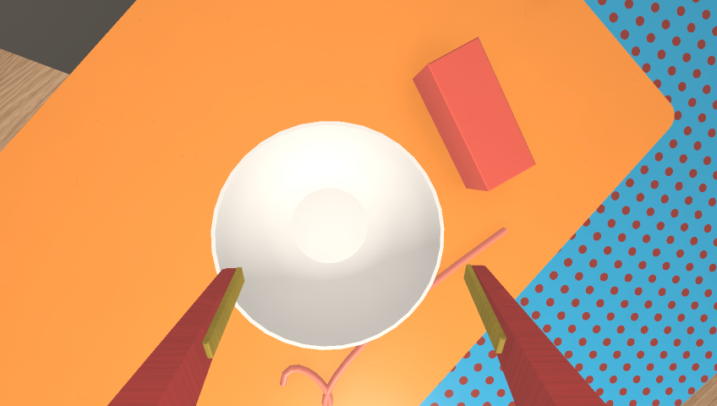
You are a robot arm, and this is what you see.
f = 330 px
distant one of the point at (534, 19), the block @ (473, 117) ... the point at (534, 19)
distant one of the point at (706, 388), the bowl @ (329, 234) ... the point at (706, 388)
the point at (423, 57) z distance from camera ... 311 millimetres
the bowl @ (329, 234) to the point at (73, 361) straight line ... 261 millimetres
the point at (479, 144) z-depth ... 277 millimetres
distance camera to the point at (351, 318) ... 288 millimetres
